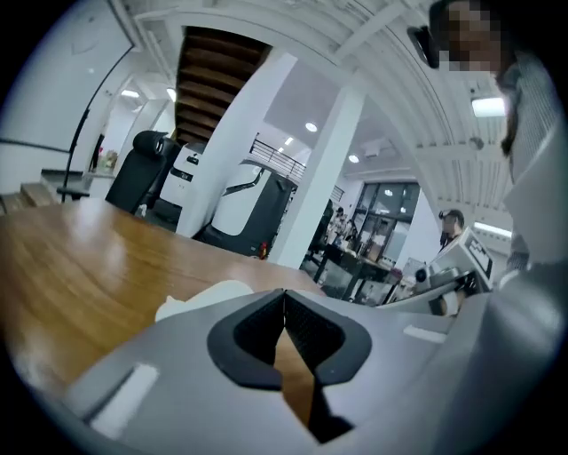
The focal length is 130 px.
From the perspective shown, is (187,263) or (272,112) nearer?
(187,263)

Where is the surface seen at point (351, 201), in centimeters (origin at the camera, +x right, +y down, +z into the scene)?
(397.6, -142.1, 727.6)

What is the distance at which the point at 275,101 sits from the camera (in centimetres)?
389.2

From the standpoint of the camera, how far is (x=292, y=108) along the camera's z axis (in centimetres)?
405.4

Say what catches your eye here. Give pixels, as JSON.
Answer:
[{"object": "office chair", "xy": [143, 173]}]

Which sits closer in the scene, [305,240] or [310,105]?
[305,240]

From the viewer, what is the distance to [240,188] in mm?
1306

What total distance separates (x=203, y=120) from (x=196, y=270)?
2.85m

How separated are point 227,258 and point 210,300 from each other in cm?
28.6

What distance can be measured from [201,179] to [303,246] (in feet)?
3.31

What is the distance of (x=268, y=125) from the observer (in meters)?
5.22

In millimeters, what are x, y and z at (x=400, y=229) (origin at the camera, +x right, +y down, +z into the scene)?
(5417, 193, 5058)

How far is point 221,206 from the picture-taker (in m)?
1.34

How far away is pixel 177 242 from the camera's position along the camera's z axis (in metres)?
0.39

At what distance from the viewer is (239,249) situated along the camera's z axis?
1.34 m

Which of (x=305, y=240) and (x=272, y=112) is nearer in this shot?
(x=305, y=240)

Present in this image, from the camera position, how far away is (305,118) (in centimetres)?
437.1

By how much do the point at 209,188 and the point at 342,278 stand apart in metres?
1.63
